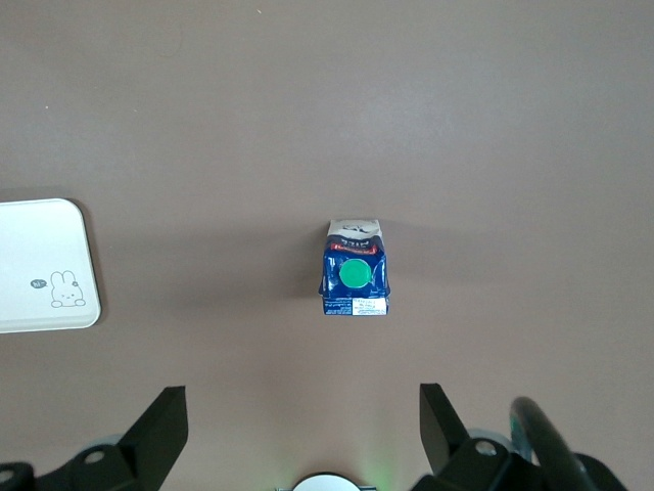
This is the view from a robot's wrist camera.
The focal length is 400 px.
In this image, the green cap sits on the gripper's right.
